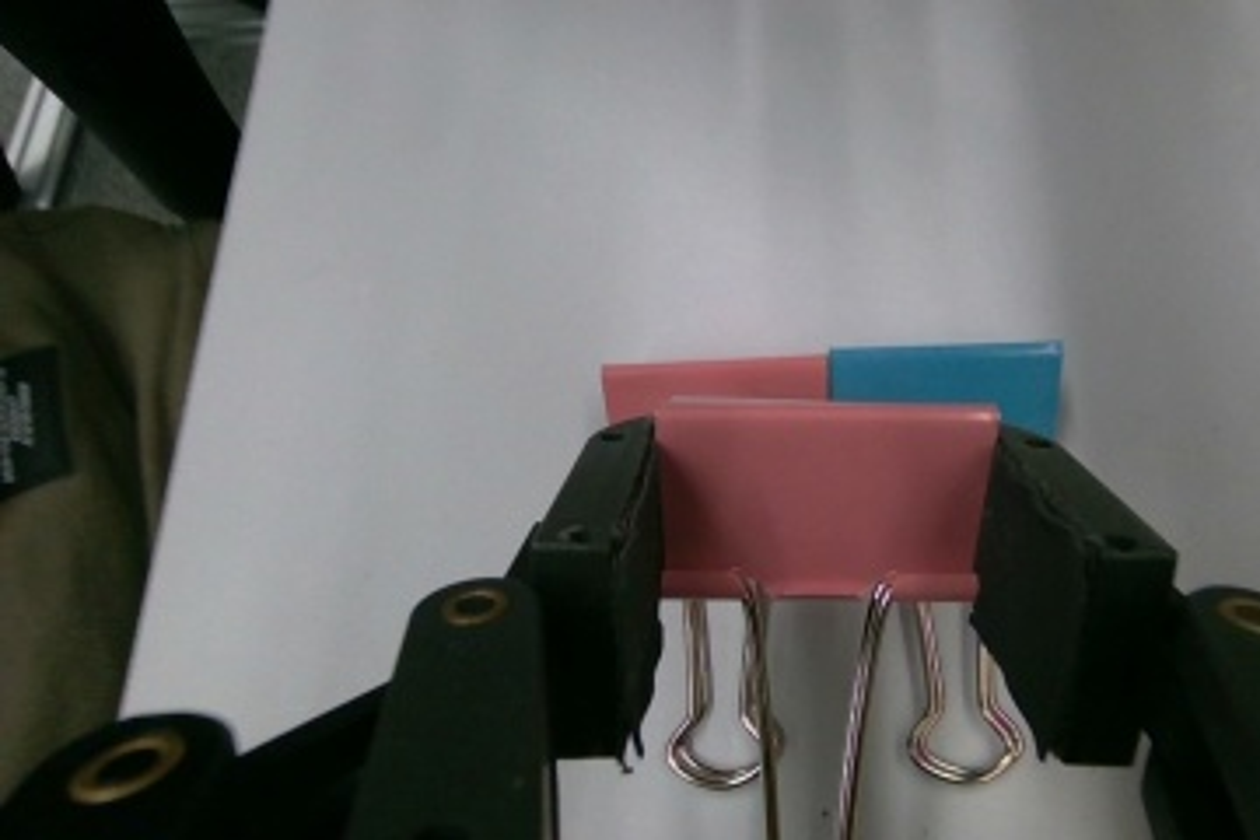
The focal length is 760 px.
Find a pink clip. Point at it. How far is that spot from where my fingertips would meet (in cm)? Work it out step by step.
Where the fingertips would meet: at (801, 479), depth: about 11.2 cm
Pink clip: at (820, 491), depth: about 8.2 cm
Forward = object depth - fingertip depth = 8.2 - 11.2 = -3.0 cm
Right of the fingertips: about 0.0 cm
Down from the fingertips: about -0.1 cm
Total distance = sqrt(forward^2 + right^2 + down^2) = sqrt((-3.0)^2 + 0.0^2 + (-0.1)^2) = 3.0 cm
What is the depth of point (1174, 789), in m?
0.063
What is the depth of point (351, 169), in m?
0.180
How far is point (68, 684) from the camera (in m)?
0.199
